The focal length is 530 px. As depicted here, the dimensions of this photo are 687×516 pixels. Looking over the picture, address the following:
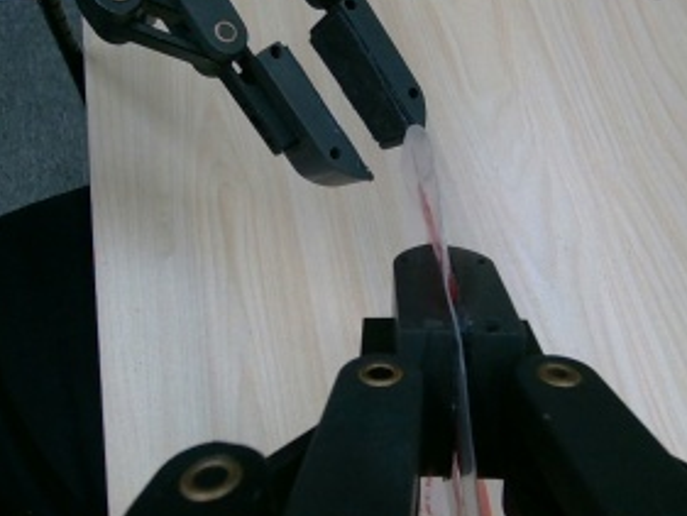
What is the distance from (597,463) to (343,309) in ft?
0.746

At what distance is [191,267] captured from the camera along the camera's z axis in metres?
0.288

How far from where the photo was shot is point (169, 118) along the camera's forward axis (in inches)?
12.54

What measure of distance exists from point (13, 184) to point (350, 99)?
1032 millimetres

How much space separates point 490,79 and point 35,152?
3.124ft

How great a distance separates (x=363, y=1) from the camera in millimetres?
137

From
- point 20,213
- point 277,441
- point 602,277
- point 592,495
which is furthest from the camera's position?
point 20,213

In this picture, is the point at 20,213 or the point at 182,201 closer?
the point at 182,201

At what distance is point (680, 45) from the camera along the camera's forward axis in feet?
1.108

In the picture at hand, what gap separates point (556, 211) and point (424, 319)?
0.802 ft

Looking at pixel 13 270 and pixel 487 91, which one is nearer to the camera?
pixel 487 91

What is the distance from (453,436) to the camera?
8.2 centimetres

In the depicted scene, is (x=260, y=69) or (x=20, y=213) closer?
(x=260, y=69)

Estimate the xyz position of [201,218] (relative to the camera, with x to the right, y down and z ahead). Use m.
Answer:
(-0.076, -0.021, 0.297)

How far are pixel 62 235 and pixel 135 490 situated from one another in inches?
7.60

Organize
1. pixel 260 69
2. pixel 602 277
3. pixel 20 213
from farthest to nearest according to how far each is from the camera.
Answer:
pixel 20 213, pixel 602 277, pixel 260 69

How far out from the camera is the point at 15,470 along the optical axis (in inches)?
12.92

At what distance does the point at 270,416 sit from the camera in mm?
262

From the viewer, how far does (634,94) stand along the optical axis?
325mm

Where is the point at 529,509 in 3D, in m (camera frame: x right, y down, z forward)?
(0.025, 0.034, 0.070)

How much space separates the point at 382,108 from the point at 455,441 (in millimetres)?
96

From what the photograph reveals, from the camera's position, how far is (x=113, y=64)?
1.086 feet

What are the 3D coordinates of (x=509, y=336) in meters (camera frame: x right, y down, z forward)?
(0.025, 0.012, 0.077)
